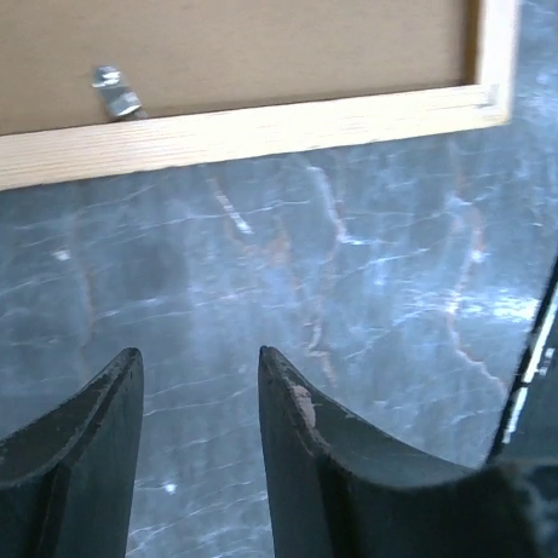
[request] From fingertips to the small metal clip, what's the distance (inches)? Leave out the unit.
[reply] 3.2
